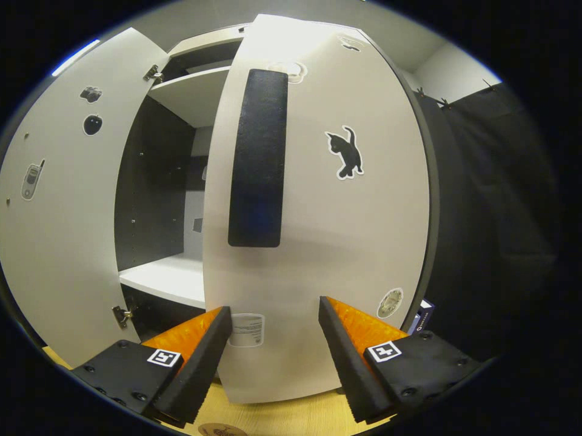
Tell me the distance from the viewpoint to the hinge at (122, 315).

It's 0.231m away.

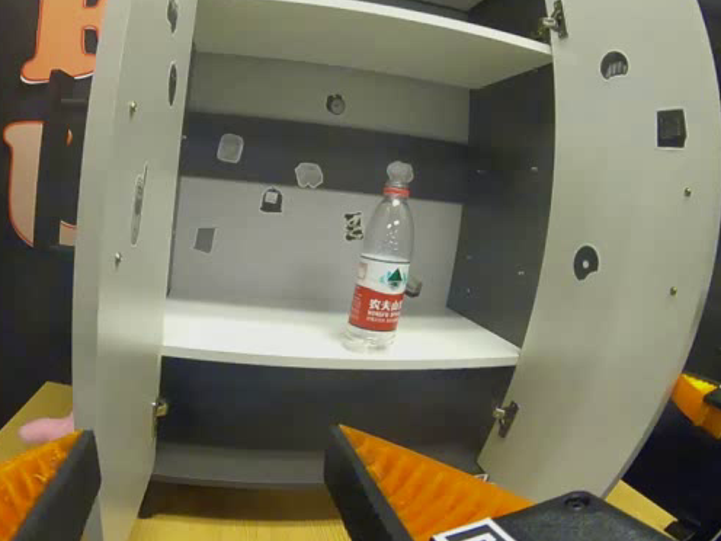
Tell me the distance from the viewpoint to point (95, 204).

It's 0.200m away.

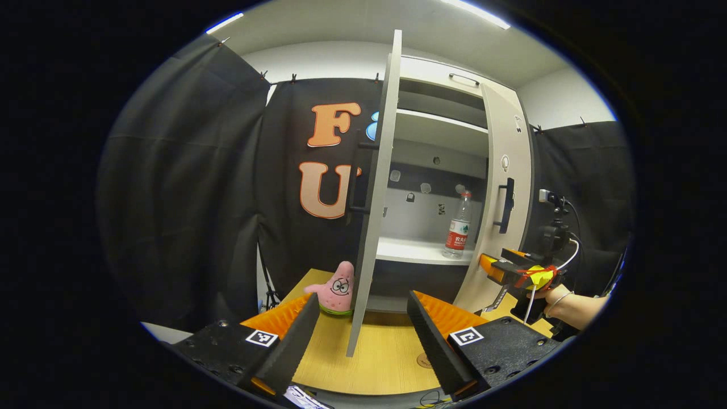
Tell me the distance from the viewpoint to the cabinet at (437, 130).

It's 0.541m away.

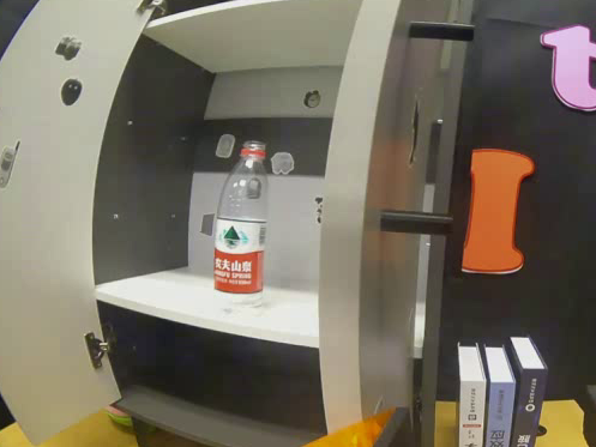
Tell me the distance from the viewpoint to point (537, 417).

It's 0.416m away.

